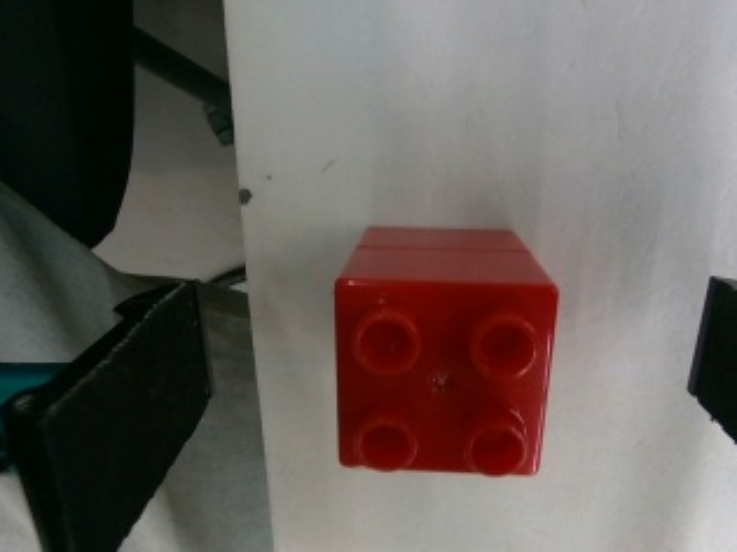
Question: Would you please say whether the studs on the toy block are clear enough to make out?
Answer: Yes, the studs are clear enough to make out, though the image is slightly soft.

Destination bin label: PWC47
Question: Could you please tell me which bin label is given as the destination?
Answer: The destination bin label is PWC47.

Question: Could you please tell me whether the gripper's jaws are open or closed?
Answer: They are open.

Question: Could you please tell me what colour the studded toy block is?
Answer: The studded toy block is red.

Question: The red building brick at pixel (443, 352) or the spot at (391, 157), which one's closer?
Answer: The red building brick at pixel (443, 352), I think.

Question: Is it the case that the spot at (183, 501) is closer to the camera than the spot at (532, 237)?
Answer: No.

